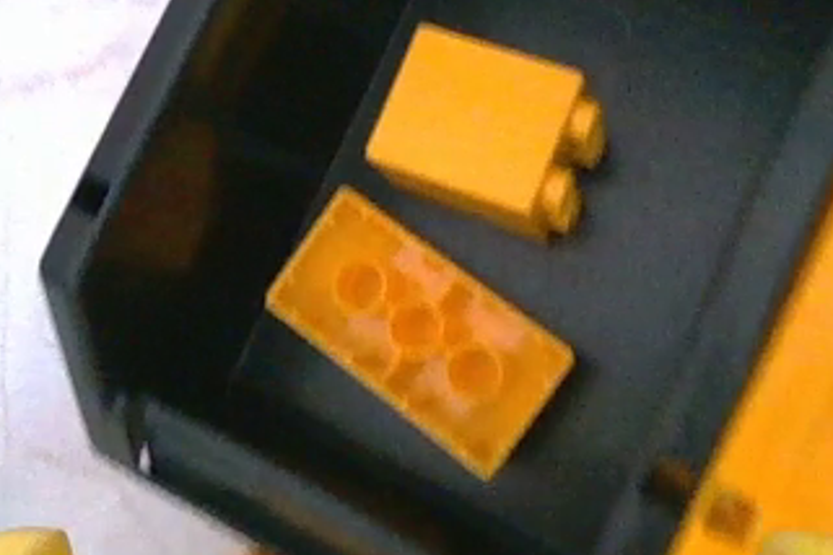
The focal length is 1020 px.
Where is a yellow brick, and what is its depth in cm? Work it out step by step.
Position in the image: (470, 369)
Edges: (300, 249), (533, 417)
Size in pixels = √((533 − 300)² + (417 − 249)²) = 287 px
Actual size ≈ 6.4 cm
Depth = focal length × actual size ÷ size in pixels = 1020 × 6.4 ÷ 287 = 22.7 cm
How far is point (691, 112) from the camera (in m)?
0.235
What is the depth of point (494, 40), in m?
0.252
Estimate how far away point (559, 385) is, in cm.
23.1
